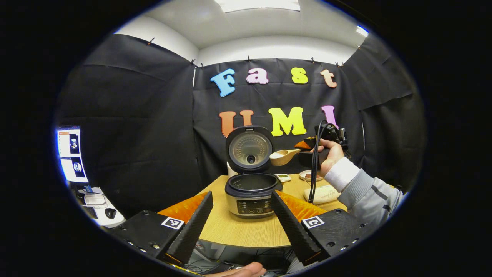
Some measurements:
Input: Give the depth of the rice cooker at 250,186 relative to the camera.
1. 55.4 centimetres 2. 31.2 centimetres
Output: 1
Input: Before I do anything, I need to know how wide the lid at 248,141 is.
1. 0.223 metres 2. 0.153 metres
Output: 1
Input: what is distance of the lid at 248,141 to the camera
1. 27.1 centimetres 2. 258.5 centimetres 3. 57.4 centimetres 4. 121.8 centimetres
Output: 3
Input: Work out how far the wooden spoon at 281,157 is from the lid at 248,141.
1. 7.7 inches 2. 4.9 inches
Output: 1
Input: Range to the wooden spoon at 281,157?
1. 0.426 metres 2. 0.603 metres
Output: 1
